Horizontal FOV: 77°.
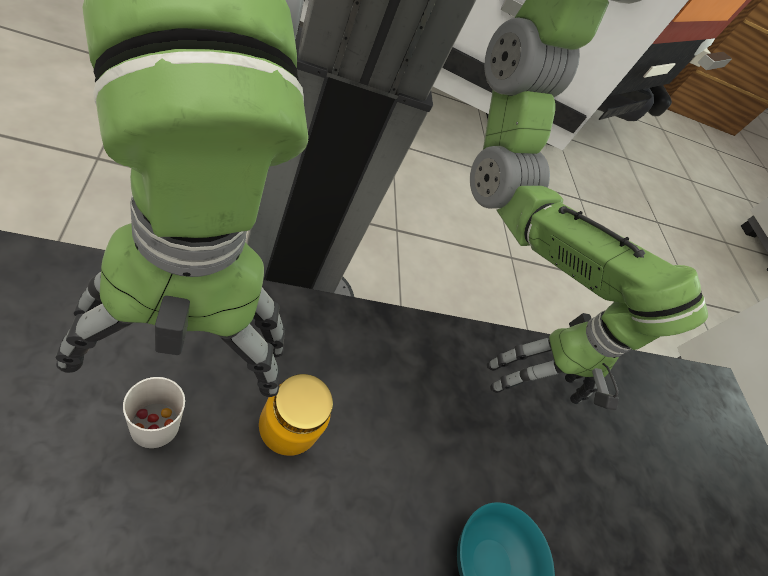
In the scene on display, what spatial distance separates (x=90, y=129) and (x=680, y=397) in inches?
83.62

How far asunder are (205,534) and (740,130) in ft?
17.830

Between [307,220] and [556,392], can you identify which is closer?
[556,392]

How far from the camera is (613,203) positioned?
2986 millimetres

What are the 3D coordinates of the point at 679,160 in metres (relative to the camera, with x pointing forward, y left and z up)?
(3.707, -2.263, 0.976)

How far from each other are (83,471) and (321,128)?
697mm

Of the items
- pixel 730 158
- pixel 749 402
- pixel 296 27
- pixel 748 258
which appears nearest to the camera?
pixel 296 27

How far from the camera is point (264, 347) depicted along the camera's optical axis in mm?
352

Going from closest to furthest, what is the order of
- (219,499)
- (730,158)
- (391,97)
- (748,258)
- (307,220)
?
(219,499)
(391,97)
(307,220)
(748,258)
(730,158)

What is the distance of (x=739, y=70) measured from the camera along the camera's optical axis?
12.870 ft

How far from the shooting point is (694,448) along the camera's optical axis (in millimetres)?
989

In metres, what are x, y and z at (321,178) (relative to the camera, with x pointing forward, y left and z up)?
(1.065, 0.138, 0.241)

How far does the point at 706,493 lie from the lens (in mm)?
935

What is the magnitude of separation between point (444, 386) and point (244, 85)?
742 mm

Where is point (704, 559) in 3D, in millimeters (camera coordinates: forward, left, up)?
(850, -563, -477)

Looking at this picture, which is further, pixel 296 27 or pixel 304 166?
pixel 304 166

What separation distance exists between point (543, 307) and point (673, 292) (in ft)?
5.739

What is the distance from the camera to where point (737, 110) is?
4.233 meters

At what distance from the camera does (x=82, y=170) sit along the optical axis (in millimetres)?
1745

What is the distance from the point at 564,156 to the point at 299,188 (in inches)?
97.91

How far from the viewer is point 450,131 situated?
2.768m

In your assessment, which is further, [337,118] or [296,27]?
[337,118]

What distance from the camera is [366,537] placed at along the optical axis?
26.34 inches
